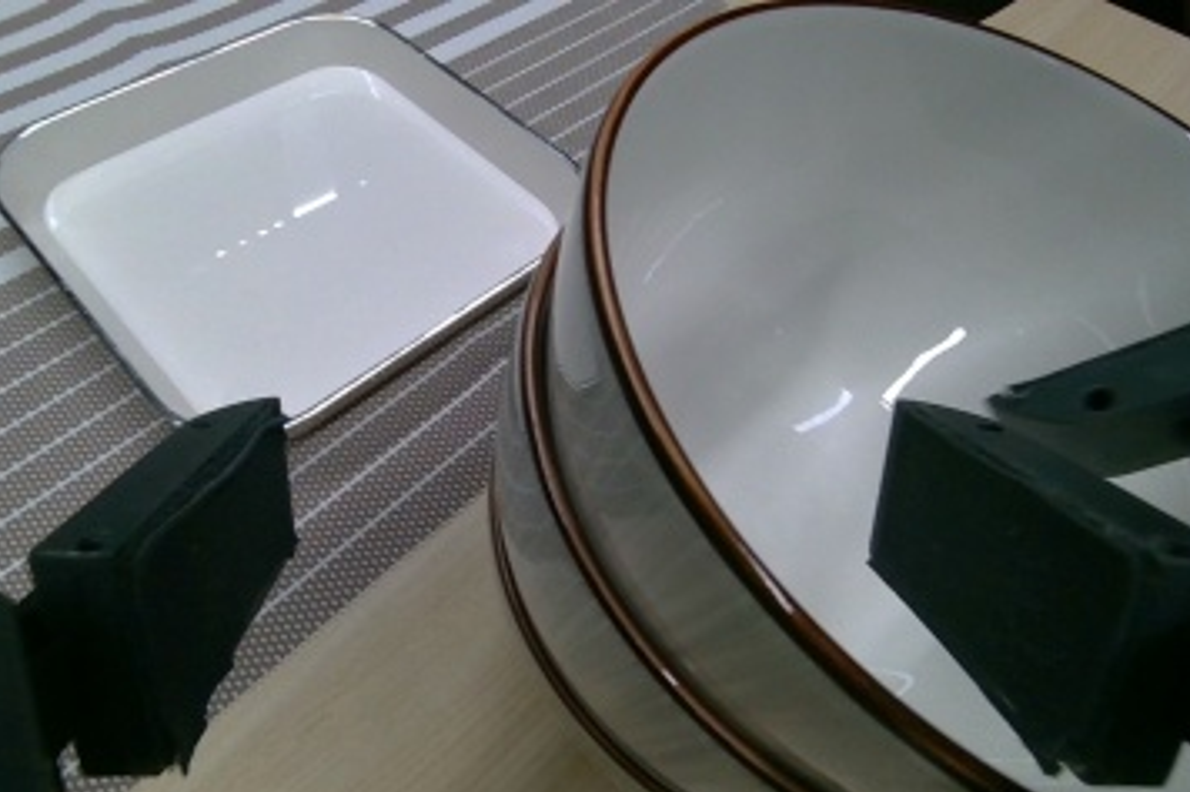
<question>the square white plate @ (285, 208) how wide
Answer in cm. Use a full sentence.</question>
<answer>The estimated width of the square white plate @ (285, 208) is 15.0 cm.</answer>
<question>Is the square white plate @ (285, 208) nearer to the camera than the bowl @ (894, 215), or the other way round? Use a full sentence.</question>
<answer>Out of the bowl @ (894, 215) and the square white plate @ (285, 208), closest to the camera is the bowl.</answer>
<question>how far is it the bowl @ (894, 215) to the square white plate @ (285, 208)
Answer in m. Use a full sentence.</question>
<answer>Between the bowl @ (894, 215) and the square white plate @ (285, 208), the distance is 0.189 m.</answer>
